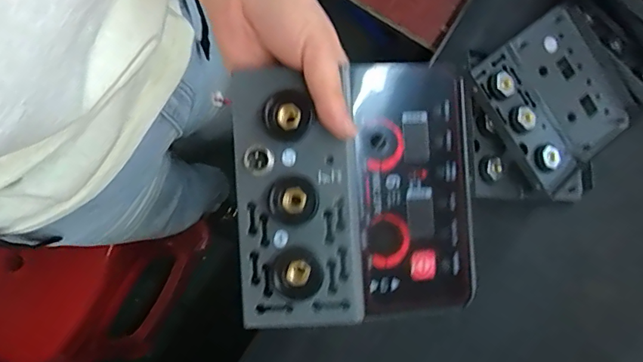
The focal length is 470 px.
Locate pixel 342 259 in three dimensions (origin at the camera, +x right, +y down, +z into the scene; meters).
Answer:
(0.013, 0.047, 0.283)

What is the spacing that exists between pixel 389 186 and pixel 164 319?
91.4 cm

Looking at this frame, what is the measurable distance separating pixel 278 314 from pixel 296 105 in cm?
12.5

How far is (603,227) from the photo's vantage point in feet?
1.70

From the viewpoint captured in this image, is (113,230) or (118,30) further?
(113,230)

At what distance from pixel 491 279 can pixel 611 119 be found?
219mm

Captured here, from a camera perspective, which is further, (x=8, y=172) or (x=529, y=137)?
(x=529, y=137)

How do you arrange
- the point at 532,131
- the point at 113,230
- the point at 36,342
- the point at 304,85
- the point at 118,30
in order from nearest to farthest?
the point at 304,85 → the point at 118,30 → the point at 532,131 → the point at 113,230 → the point at 36,342

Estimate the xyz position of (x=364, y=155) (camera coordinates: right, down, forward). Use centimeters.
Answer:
(2.6, -1.6, 28.9)

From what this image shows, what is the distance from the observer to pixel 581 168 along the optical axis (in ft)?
1.69

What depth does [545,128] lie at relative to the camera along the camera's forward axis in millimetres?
508

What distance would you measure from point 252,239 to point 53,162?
0.17 metres

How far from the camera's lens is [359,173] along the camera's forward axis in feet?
0.94

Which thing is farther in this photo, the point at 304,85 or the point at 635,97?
the point at 635,97

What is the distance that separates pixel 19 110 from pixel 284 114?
13.3 cm

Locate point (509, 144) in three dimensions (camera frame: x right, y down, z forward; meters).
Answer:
(0.193, -0.037, 0.482)

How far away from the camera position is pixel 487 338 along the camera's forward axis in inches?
21.48

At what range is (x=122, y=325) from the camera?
101.0cm

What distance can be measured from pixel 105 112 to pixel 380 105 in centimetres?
20.0

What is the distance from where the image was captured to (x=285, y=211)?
11.00 inches

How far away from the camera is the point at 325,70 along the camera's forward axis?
0.26m

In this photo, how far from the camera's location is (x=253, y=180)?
28.3 centimetres

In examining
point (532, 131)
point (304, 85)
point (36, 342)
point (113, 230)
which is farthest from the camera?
point (36, 342)
